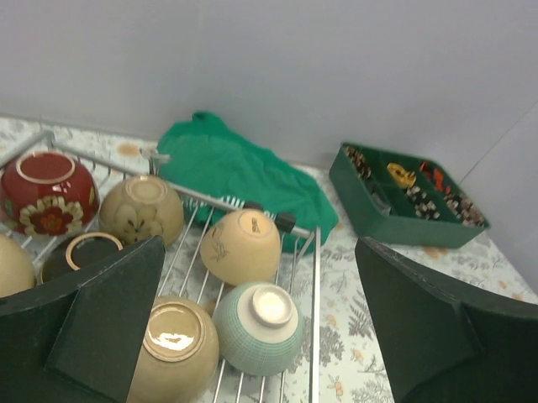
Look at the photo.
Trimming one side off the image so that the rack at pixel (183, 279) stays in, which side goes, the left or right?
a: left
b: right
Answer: b
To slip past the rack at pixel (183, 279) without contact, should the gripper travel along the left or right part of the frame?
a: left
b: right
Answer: b
